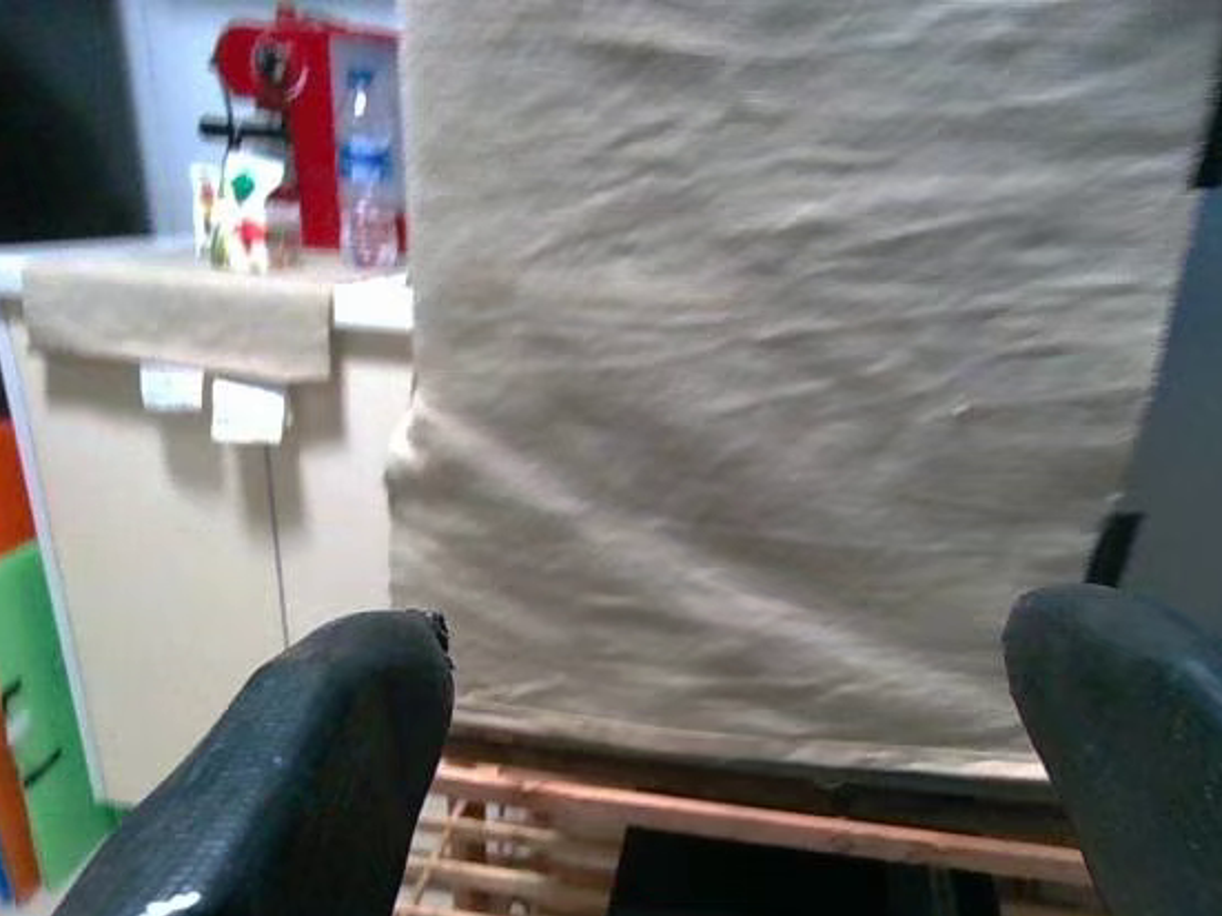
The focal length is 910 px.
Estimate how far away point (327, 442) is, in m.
0.92
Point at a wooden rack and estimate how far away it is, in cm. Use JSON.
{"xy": [504, 899], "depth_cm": 74.7}
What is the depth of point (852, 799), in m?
0.46
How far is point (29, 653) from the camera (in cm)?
102.8
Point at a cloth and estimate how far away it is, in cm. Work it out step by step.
Location: (795, 282)
Edge pixels: (419, 366), (1148, 390)
Size in pixels = sqrt((1148 - 419)**2 + (390 - 366)**2) = 729 px
Physical size ~ 29.9 cm
Depth = focal length * physical size / size in pixels = 910 * 29.9 / 729 = 37.3 cm
